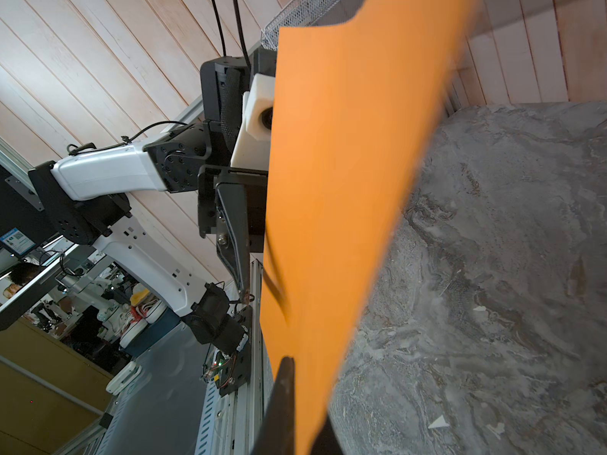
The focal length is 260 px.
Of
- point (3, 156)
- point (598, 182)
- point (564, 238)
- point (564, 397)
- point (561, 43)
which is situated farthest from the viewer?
point (3, 156)

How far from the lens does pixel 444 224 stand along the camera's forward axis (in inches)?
17.95

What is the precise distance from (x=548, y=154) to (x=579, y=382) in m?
0.337

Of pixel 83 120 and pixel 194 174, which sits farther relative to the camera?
pixel 83 120

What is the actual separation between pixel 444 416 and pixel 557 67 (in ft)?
1.916

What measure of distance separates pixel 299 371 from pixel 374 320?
347 mm

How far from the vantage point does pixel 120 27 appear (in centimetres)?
57.5

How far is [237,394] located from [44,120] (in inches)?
29.72

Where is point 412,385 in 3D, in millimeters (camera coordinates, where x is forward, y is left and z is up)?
(308, -129, -174)

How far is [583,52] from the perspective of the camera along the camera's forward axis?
16.79 inches

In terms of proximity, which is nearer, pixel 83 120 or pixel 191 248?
pixel 83 120

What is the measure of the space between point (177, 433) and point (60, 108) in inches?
29.31

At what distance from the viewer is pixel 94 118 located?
0.628 meters

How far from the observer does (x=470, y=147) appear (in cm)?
56.2

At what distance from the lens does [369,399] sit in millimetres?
327

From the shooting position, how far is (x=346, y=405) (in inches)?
13.37

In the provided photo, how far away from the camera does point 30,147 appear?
62.3 cm

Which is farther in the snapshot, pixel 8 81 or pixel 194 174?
pixel 8 81

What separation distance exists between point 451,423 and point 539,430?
0.068 meters

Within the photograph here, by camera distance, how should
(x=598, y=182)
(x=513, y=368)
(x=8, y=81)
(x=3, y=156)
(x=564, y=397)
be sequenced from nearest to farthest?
1. (x=564, y=397)
2. (x=513, y=368)
3. (x=598, y=182)
4. (x=8, y=81)
5. (x=3, y=156)

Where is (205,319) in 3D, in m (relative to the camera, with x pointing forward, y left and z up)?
(0.465, 0.179, -0.156)

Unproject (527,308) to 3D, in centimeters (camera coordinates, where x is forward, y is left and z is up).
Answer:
(29.1, -24.9, -8.4)

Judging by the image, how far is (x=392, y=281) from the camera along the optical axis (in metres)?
0.439
